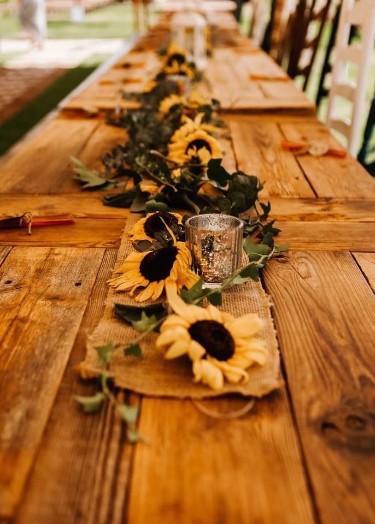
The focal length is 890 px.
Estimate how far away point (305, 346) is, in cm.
96.0
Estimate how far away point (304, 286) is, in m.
1.094
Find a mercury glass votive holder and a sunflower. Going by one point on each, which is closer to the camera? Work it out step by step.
Mercury glass votive holder: at (214, 246), depth ~ 105.2 cm
Sunflower: at (211, 341), depth ~ 89.8 cm
Depths: 89.8 < 105.2
Closer to the camera: sunflower
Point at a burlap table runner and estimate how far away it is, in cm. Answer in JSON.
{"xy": [180, 368], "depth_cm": 90.9}
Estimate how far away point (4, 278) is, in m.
1.125
